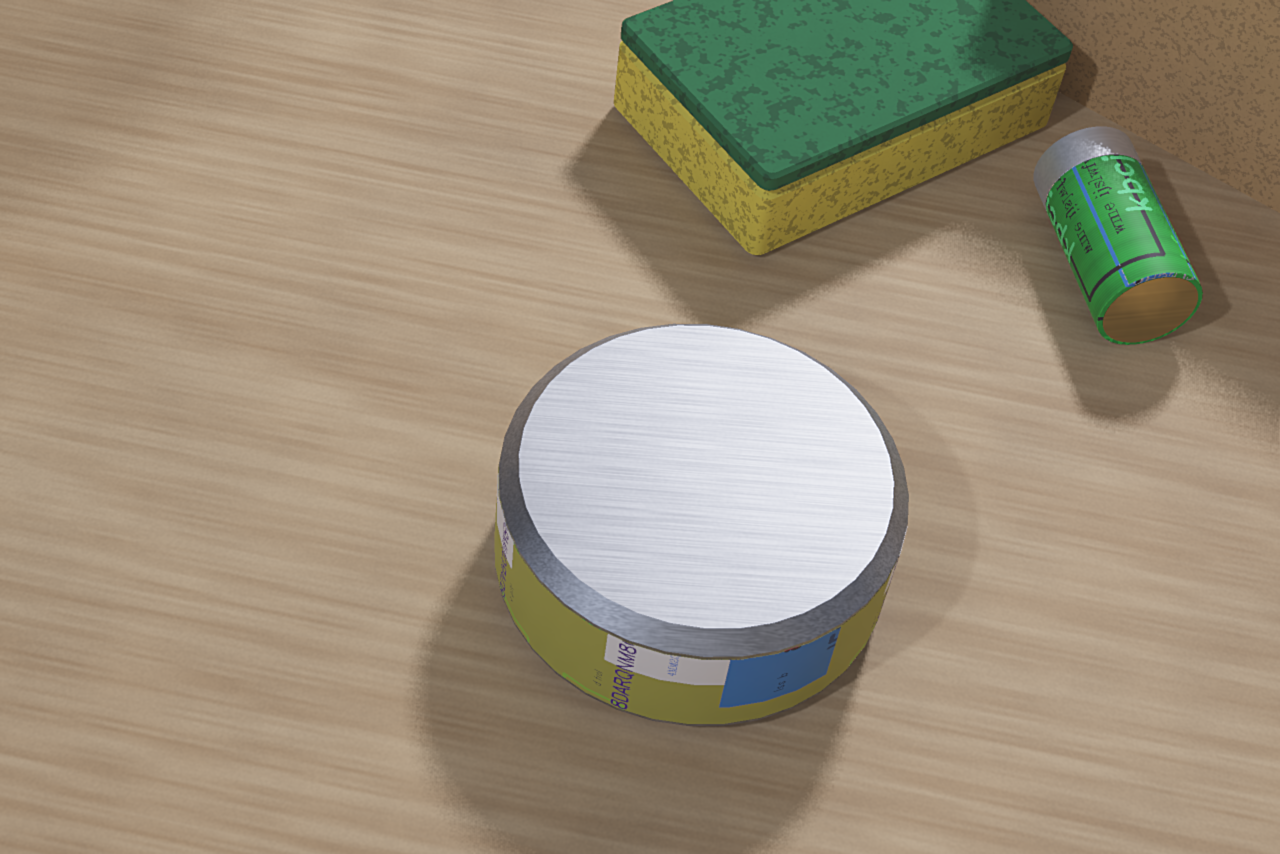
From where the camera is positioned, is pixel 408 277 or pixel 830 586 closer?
pixel 830 586

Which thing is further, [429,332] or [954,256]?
[954,256]

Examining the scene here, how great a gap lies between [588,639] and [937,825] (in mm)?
80

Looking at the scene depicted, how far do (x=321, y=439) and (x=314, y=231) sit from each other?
64mm

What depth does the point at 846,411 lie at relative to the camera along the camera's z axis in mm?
418

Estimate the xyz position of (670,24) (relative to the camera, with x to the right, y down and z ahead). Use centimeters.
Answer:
(0.8, -10.1, 49.7)

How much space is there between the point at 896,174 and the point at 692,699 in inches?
6.55

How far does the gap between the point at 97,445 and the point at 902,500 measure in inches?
6.97

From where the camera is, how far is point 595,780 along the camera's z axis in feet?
1.308

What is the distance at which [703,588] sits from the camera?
1.271 ft

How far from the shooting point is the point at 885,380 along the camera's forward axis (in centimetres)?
47.0

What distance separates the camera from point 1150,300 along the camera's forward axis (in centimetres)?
47.1

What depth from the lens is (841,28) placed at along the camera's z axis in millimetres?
502

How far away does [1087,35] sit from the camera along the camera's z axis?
0.521m

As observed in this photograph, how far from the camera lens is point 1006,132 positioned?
1.696 feet

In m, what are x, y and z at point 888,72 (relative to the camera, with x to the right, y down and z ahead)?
(0.062, -0.088, 0.493)
